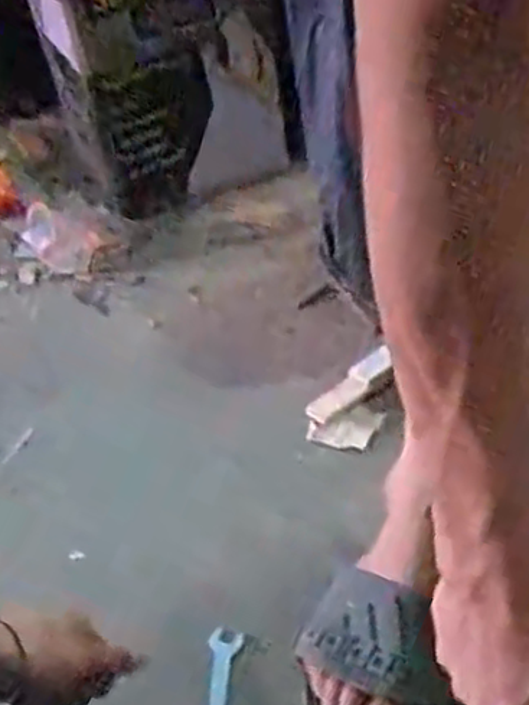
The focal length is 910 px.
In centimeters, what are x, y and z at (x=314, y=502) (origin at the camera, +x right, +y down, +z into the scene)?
(4.8, 14.3, 85.1)

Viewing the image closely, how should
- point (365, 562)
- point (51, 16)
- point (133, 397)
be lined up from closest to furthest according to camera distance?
1. point (365, 562)
2. point (133, 397)
3. point (51, 16)

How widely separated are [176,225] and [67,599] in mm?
521

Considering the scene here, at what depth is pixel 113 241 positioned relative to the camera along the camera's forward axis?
1.130 meters

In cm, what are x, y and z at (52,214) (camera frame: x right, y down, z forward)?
(-25.1, -15.7, 115.8)

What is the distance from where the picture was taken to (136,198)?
1.144 metres

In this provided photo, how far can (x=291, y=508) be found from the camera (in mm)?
850

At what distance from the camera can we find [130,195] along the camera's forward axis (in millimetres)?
1141

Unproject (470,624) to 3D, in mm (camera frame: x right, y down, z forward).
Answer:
(108, 143, 457)

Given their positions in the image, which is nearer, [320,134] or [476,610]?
[476,610]

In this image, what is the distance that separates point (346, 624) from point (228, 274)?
547mm

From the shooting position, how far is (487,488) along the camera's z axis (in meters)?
0.416

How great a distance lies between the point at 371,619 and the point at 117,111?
0.703 metres

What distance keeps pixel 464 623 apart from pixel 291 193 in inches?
30.10

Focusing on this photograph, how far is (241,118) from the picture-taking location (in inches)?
46.34

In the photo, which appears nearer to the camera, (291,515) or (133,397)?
(291,515)

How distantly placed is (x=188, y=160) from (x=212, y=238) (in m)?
0.102

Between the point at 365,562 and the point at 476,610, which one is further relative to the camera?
the point at 365,562

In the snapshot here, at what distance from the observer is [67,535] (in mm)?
818

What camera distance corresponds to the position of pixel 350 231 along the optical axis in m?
0.926

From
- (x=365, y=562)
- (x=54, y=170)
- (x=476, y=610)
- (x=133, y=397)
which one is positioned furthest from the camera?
(x=54, y=170)

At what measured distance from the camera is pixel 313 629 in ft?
2.200

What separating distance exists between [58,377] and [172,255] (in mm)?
223
